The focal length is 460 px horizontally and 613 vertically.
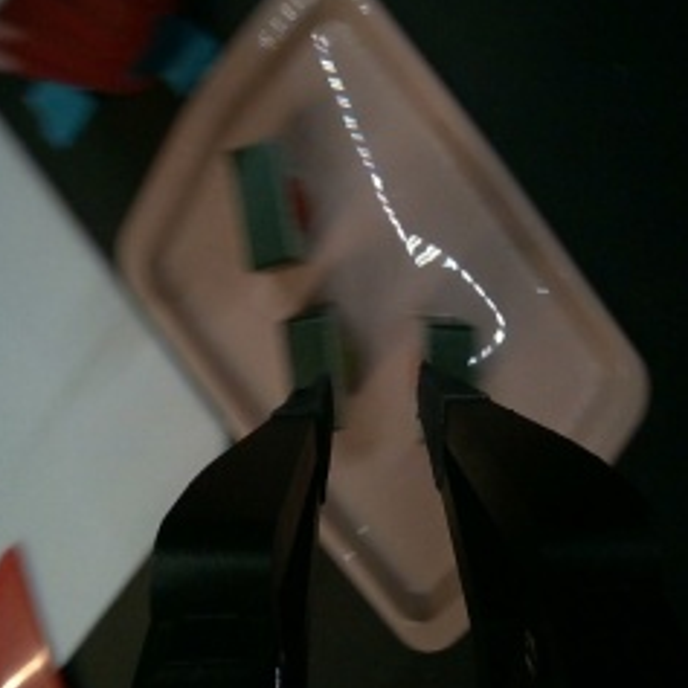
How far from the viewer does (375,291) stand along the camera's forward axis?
0.687ft

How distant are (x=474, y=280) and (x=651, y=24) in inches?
4.36

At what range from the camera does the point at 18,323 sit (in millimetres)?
226

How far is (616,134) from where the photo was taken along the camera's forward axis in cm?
19.5

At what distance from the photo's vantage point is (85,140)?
0.215 metres

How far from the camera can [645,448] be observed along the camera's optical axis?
0.206 metres

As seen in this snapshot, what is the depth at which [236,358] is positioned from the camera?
0.218m

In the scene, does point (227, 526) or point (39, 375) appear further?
point (39, 375)

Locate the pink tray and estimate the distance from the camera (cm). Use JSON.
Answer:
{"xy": [515, 291], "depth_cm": 20.4}

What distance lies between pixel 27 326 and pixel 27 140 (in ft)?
0.219

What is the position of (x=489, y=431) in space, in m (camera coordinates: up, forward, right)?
(-0.014, 0.098, 0.031)

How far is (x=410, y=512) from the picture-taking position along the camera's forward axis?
0.217 meters

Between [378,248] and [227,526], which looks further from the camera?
[378,248]

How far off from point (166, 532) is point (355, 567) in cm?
15.5

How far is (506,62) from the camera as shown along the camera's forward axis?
0.197m

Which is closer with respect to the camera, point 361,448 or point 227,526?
point 227,526

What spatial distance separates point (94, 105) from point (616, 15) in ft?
0.779

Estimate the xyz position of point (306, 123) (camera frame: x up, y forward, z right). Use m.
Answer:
(0.075, 0.205, -0.017)
